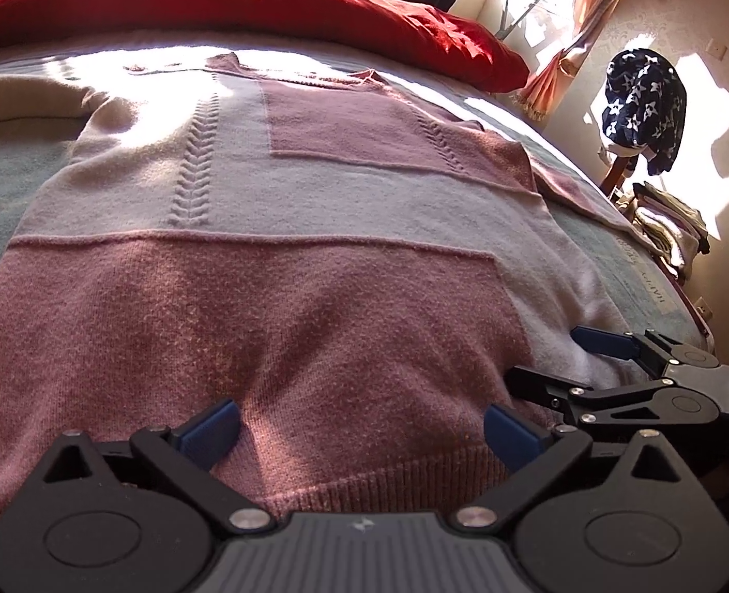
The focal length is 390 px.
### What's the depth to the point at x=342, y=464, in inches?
Close to 5.4in.

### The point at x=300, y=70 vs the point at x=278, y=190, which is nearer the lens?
The point at x=278, y=190 is closest.

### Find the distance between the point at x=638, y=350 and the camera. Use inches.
Maybe 9.0in.

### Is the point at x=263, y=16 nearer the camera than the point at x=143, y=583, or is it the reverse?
Pretty sure it's the point at x=143, y=583.

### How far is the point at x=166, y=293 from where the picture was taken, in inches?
It's roughly 6.0in from the lens.

